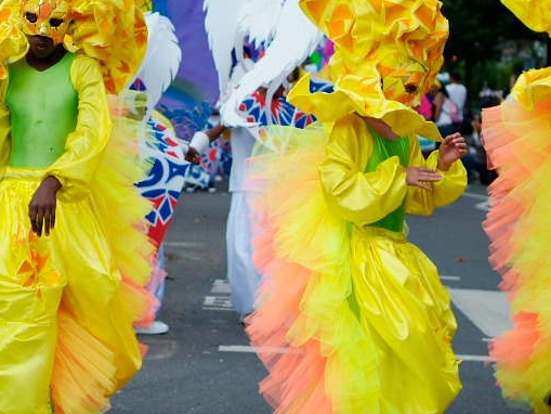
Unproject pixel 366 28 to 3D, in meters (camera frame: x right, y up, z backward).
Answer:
(0.36, 0.70, -4.86)

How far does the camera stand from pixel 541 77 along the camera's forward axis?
594 cm

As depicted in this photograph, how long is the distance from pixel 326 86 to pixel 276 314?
4.55 metres

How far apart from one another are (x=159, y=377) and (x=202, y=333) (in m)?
1.30

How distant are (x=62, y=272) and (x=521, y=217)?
7.40ft

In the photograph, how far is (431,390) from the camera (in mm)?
4816

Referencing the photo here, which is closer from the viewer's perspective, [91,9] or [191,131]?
[91,9]

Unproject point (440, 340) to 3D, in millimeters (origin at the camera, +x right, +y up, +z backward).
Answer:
(654, -531, -4927)

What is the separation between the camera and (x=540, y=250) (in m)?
5.99

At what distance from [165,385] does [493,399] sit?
1.85 meters

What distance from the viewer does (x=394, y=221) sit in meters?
5.06

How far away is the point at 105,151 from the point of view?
558 centimetres

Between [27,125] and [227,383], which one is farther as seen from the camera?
[227,383]

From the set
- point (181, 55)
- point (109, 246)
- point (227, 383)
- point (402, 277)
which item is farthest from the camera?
point (181, 55)

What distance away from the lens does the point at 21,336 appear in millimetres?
5202

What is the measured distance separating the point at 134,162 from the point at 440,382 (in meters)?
1.86

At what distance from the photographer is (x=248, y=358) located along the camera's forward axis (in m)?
7.79

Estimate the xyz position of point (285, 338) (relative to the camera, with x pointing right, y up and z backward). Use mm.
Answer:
(39, -528, -4994)

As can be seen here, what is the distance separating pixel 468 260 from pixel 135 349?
23.4 ft

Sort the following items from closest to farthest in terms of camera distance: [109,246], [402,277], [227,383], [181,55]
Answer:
[402,277]
[109,246]
[227,383]
[181,55]

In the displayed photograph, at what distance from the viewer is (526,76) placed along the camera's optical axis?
598cm

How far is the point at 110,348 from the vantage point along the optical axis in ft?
18.3

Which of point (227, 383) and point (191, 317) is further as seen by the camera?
point (191, 317)
